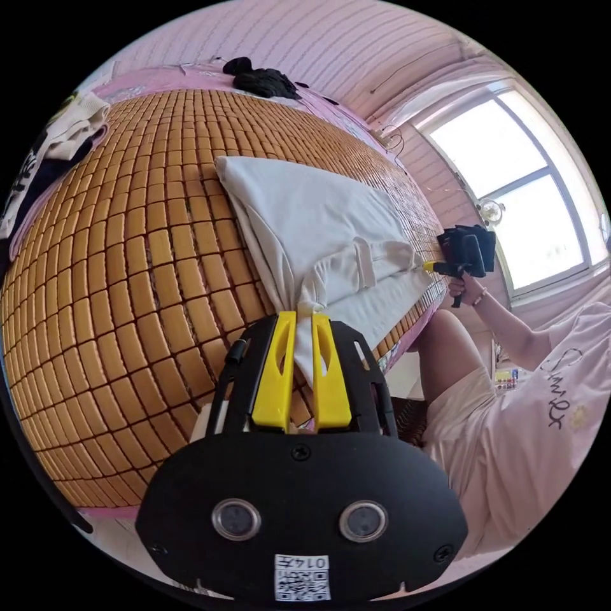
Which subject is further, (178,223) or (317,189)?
(317,189)

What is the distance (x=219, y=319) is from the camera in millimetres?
139

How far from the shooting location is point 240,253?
6.39 inches

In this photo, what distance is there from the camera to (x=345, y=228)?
0.25 meters

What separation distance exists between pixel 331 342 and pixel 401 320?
24.9 centimetres

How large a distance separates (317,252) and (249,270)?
0.08 m

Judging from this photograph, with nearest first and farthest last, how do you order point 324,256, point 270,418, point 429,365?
1. point 270,418
2. point 324,256
3. point 429,365

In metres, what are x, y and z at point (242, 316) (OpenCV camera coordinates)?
(-0.057, 0.004, 0.151)

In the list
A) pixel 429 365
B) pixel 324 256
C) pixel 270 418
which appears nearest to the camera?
pixel 270 418

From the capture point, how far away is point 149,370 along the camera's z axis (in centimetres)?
9.9

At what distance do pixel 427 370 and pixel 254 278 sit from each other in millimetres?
466

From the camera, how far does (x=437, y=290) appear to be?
46.9 cm

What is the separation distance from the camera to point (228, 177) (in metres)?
0.15

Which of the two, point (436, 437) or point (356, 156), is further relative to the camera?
point (356, 156)

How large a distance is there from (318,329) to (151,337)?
125mm

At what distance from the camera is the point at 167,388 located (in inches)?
4.07

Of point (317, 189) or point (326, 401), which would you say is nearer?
point (326, 401)

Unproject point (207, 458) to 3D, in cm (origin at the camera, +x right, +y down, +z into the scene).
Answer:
(-3.1, 4.6, 4.0)

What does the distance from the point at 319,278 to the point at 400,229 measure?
1.082 feet

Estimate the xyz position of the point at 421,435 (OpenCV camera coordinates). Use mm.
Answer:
(238, 259, 278)

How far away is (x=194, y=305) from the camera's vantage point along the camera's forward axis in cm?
12.9

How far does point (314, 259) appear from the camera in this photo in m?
0.20

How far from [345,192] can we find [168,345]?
34.7 cm
